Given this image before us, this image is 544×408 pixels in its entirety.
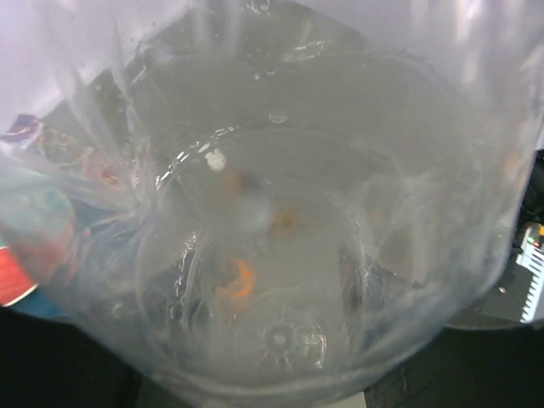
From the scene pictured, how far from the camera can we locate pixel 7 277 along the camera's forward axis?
43.2cm

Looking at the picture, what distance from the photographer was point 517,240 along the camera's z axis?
1.724ft

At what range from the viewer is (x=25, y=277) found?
433 mm

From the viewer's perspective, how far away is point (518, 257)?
1.682ft
